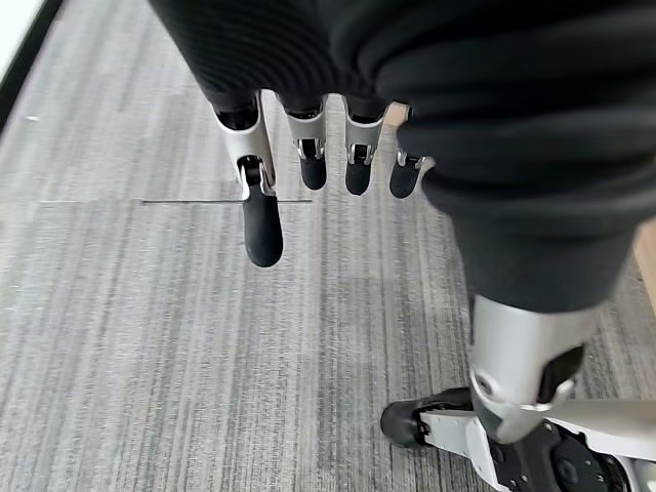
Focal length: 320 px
For this image, determine the depth of point (159, 210). (in centimeters) Round it. Digits only. Answer: 57
Where along the depth axis is point (439, 324), counting from the camera in centimeters? Round it. Digits only. Answer: 48
How far off is point (424, 309) from whoever took this picture in centimeters? Round it. Digits only. Answer: 49
